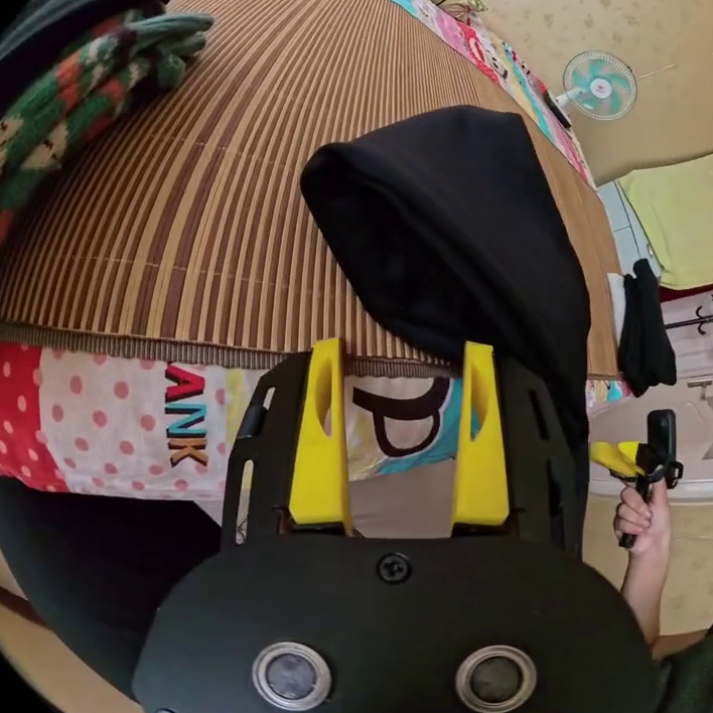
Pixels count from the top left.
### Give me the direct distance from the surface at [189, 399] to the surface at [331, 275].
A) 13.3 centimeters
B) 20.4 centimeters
A

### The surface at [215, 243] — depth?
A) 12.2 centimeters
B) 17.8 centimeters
B

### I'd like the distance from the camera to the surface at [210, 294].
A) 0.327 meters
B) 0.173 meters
B

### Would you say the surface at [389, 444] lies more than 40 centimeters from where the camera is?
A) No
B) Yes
A

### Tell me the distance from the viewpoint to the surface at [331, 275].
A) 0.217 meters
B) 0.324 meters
A

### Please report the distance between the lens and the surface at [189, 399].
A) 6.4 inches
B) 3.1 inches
A

